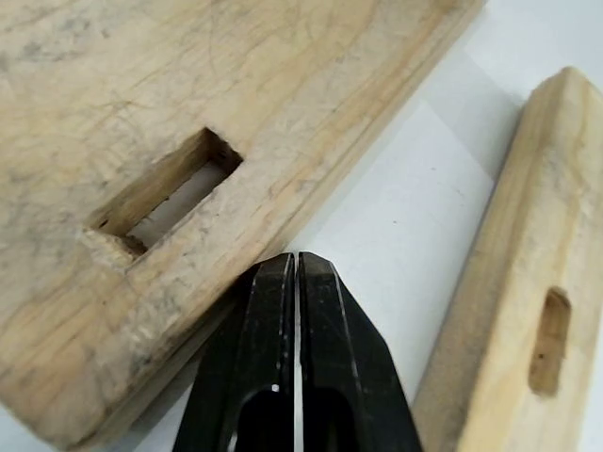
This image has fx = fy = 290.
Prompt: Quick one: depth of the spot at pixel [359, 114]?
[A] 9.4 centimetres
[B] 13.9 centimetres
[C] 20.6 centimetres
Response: A

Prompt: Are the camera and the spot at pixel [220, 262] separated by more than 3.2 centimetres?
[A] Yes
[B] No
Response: A

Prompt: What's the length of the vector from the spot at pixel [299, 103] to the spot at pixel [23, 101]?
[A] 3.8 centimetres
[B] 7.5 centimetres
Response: B

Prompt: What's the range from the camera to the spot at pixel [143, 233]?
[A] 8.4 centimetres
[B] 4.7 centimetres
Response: A

